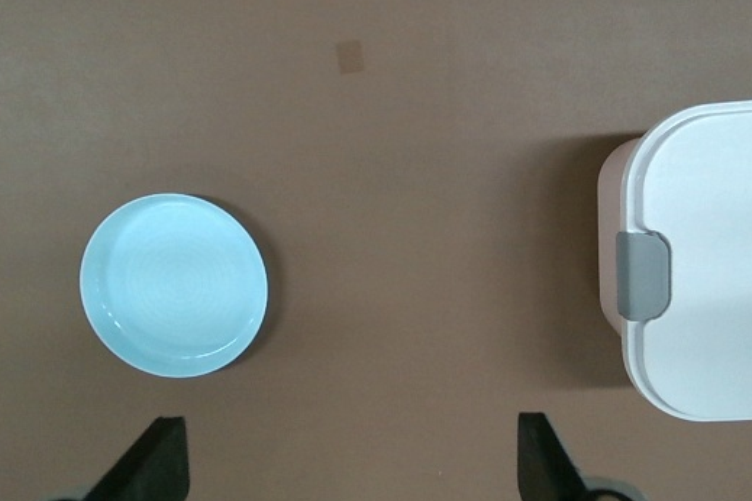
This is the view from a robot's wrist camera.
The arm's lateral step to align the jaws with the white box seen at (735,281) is 25.7cm right.
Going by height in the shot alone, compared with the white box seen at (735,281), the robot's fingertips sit lower.
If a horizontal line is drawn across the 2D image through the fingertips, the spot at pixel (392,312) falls above it.
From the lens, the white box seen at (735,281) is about 40.1cm away.
